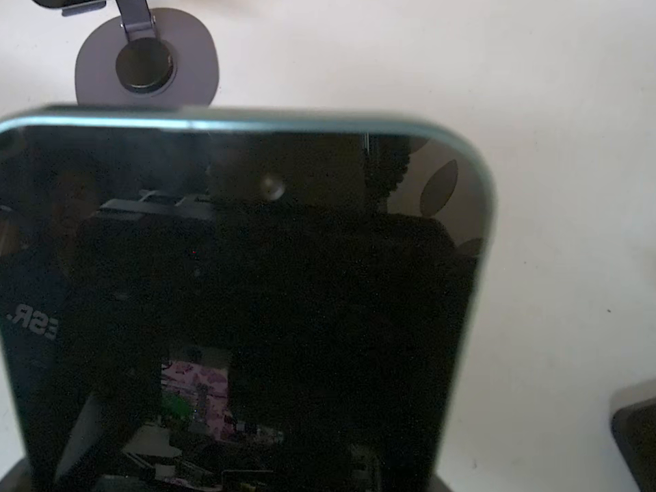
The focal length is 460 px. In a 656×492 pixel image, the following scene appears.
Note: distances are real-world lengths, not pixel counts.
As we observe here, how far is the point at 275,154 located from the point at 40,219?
3.4 cm

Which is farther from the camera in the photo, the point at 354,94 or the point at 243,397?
the point at 354,94

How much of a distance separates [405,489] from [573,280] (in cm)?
18.8

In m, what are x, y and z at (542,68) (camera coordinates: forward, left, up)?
(0.278, -0.111, 0.091)

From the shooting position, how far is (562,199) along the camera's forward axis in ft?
0.84

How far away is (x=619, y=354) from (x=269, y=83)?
201 mm

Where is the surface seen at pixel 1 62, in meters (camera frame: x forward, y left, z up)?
(0.233, 0.193, 0.103)

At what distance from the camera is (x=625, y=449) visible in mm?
223

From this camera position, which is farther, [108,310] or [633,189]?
[633,189]

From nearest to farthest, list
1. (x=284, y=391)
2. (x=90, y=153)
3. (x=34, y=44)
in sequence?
(x=90, y=153), (x=284, y=391), (x=34, y=44)

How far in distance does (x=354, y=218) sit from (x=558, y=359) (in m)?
0.20

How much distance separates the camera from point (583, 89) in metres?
0.28

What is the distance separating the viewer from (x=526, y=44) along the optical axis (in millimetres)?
282

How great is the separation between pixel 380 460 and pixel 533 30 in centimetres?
27.1

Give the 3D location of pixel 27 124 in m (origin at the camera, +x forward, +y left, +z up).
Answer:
(0.052, 0.039, 0.015)

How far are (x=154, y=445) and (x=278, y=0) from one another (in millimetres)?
258

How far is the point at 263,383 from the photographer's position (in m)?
0.07

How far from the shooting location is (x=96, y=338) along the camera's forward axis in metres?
0.07

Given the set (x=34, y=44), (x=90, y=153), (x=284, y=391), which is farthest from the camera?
(x=34, y=44)

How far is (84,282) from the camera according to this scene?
0.204 ft

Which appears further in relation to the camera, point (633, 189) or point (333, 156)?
point (633, 189)

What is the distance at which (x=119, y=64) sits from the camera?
236 mm

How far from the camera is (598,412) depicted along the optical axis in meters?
0.23
